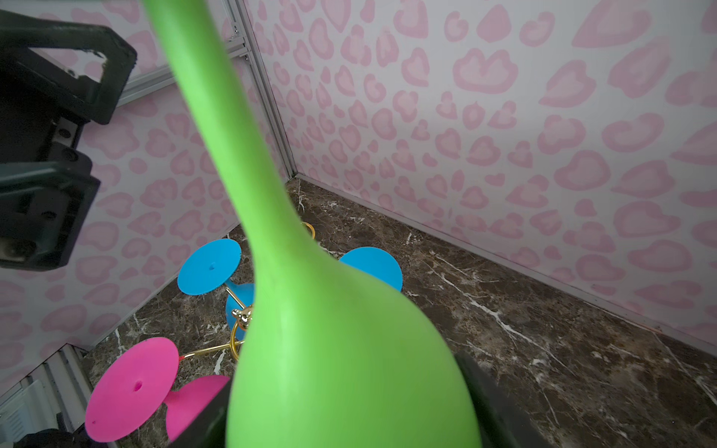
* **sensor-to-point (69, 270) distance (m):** 0.556
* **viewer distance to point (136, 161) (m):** 0.585
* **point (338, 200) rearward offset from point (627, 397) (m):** 0.390
